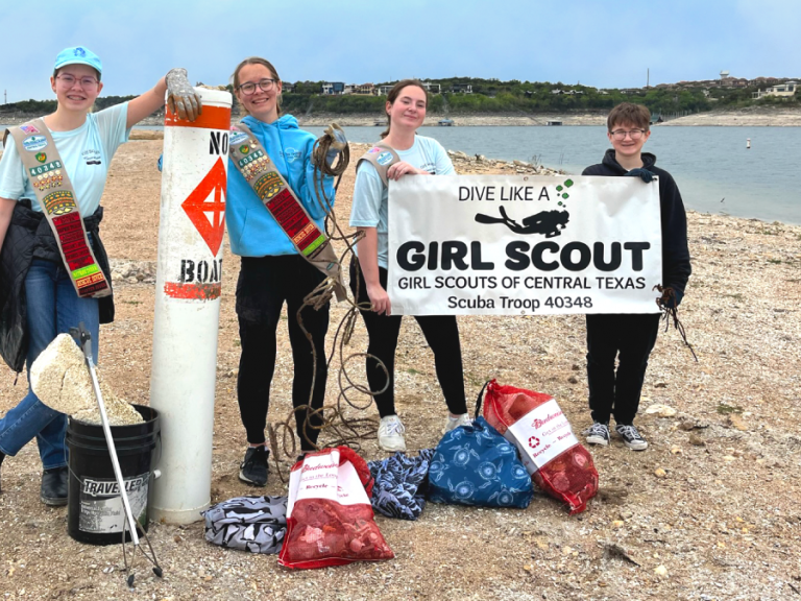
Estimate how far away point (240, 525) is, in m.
3.855
